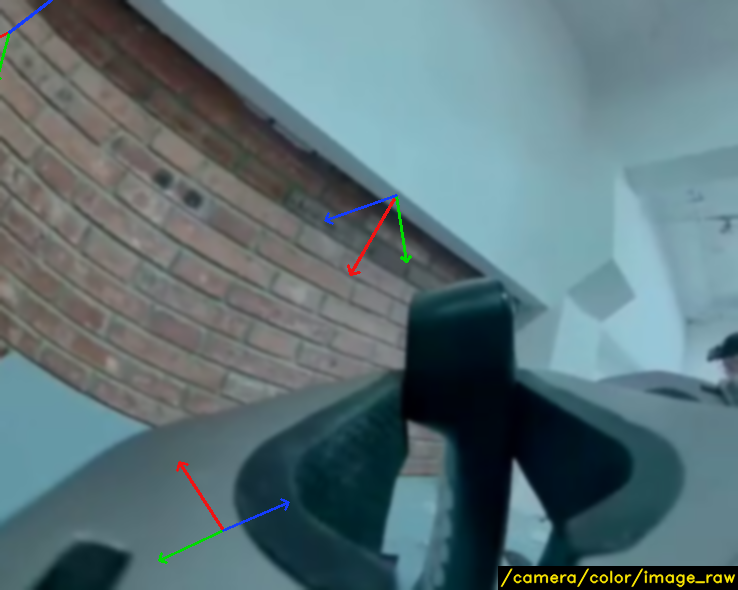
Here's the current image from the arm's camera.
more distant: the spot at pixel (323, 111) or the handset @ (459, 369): spot at pixel (323, 111)
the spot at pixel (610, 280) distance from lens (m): 0.848
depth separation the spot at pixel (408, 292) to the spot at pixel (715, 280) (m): 1.507
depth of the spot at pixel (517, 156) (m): 0.801
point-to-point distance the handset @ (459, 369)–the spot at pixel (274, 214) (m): 0.608
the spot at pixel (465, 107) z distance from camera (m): 0.678
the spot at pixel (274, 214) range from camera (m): 0.628
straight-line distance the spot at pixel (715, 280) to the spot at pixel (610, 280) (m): 4.072
